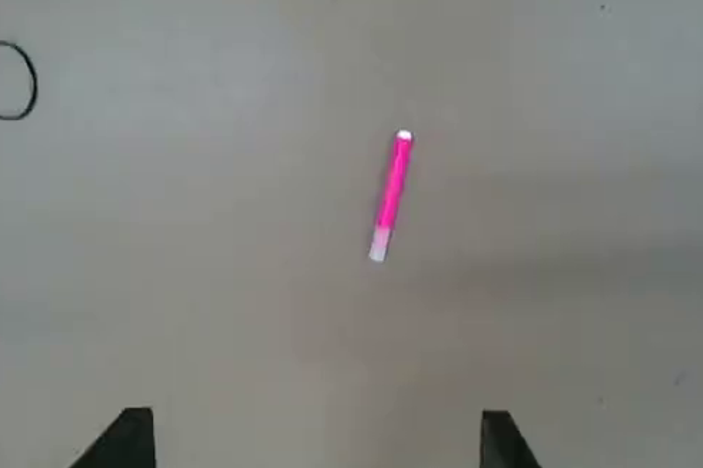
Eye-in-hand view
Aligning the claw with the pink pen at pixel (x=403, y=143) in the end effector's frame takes 0.053 meters to the right and 0.093 meters up.
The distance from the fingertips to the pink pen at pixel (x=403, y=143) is 0.420 meters.
